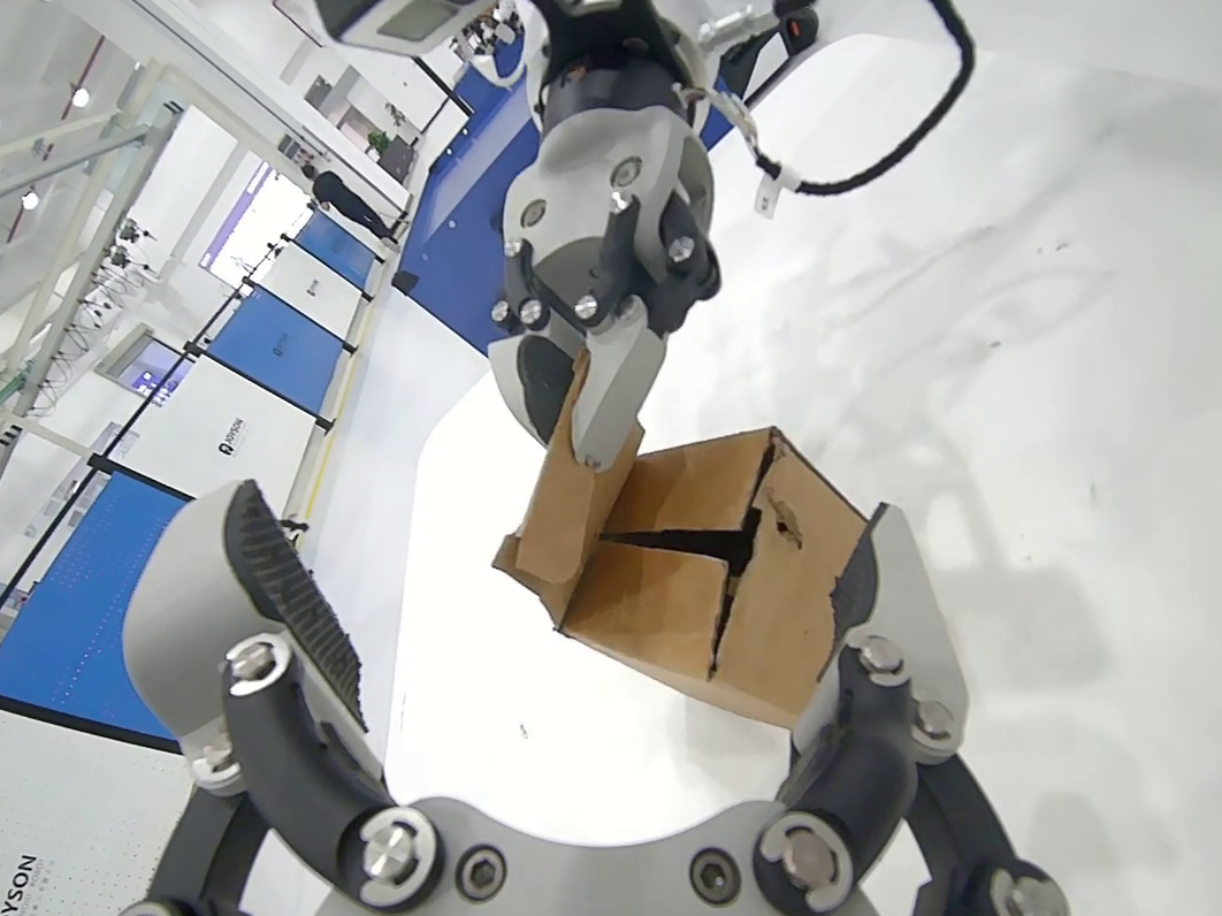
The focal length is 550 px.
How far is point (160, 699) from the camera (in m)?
0.075
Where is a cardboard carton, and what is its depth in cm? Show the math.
Pixel: (700, 564)
Edges: (635, 668), (737, 435)
Apparent size = sqrt((737 - 635)^2 + (668 - 435)^2) = 254 px
True size ≈ 8.5 cm
Depth = focal length * true size / apparent size = 550 * 8.5 / 254 = 18.4 cm
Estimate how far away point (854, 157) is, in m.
0.361
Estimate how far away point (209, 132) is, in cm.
605.4
